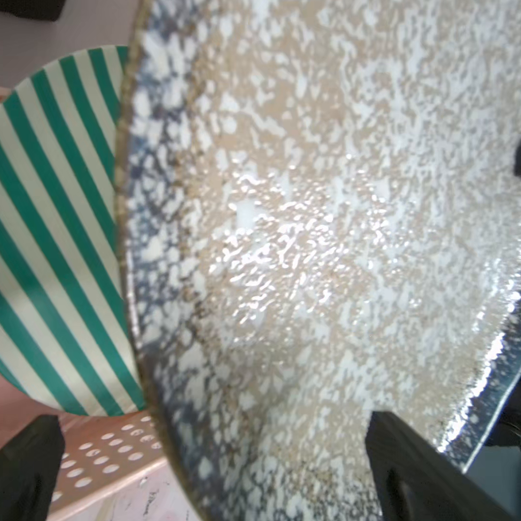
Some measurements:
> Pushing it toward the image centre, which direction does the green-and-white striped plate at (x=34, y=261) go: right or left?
Right
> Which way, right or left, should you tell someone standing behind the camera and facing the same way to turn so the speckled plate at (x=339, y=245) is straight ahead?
Right
